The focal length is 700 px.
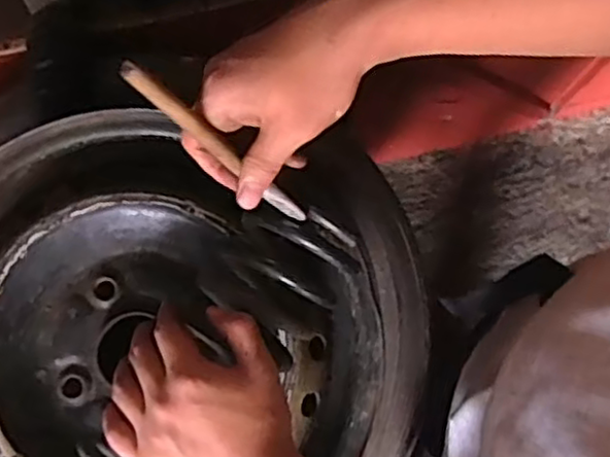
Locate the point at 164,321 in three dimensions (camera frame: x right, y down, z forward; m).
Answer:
(-0.089, 0.059, 0.439)

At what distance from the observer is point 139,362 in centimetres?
43.7

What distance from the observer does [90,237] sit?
1.805 feet

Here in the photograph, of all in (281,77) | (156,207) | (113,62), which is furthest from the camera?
(113,62)

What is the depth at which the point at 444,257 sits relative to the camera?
1398 millimetres

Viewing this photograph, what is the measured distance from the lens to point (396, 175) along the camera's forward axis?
4.603 feet

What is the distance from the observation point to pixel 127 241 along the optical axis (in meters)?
0.558

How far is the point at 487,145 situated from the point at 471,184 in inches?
3.32

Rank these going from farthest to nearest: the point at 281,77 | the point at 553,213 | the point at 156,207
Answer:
the point at 553,213 → the point at 156,207 → the point at 281,77

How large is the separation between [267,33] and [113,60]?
371mm

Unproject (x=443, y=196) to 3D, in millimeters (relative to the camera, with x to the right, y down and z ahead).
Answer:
(276, -65, 1410)

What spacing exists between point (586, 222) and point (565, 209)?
0.161ft

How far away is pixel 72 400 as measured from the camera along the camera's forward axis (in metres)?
0.550

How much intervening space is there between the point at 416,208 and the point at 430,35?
103.4 cm

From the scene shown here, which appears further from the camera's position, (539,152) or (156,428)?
(539,152)

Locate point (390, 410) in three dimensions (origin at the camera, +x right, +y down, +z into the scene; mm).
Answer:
(83, 178, 690)

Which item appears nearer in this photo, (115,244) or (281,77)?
(281,77)

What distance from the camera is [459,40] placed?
0.389 metres

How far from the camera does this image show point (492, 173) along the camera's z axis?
1425mm

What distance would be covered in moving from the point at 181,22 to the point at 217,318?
1.370 feet

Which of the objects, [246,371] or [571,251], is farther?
[571,251]

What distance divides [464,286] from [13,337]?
3.285 ft

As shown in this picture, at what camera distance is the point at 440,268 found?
1394 mm
